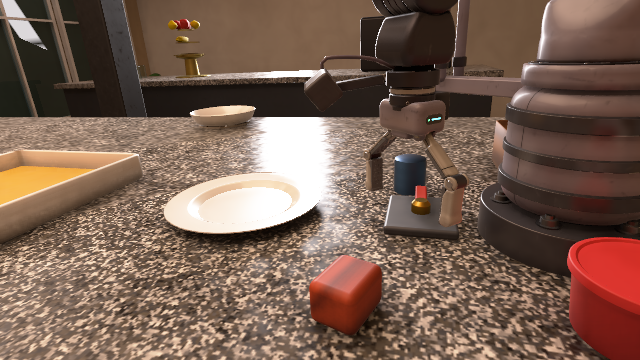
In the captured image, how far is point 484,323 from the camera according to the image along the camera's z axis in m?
0.331

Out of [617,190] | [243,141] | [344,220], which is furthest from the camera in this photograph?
[243,141]

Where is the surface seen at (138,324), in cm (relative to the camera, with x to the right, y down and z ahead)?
(-17.9, 14.2, 35.1)

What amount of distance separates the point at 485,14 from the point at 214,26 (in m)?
3.911

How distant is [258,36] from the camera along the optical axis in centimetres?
543.9

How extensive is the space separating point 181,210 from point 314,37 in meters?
5.128

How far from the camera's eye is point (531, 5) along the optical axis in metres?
4.424

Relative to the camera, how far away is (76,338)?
33.7 cm

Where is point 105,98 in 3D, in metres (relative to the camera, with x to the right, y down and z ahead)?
(-1.550, -0.589, 2.575)

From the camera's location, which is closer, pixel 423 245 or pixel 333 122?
pixel 423 245

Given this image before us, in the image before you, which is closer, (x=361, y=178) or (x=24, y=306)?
(x=24, y=306)

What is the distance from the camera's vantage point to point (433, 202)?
56.0 cm

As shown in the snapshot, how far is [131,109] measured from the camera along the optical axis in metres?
2.632

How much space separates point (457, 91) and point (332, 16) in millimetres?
4991

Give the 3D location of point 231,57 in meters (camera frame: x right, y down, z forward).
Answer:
(-1.407, -1.947, 5.664)

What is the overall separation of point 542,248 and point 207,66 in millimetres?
6125

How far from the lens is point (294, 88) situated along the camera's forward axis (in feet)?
10.237

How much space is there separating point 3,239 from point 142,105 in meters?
2.475

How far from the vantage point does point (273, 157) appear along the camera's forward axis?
0.899 metres

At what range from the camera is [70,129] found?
142.7 cm

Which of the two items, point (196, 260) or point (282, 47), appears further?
point (282, 47)

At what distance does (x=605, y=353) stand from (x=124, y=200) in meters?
0.715

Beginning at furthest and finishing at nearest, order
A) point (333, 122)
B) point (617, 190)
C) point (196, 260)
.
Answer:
point (333, 122), point (196, 260), point (617, 190)
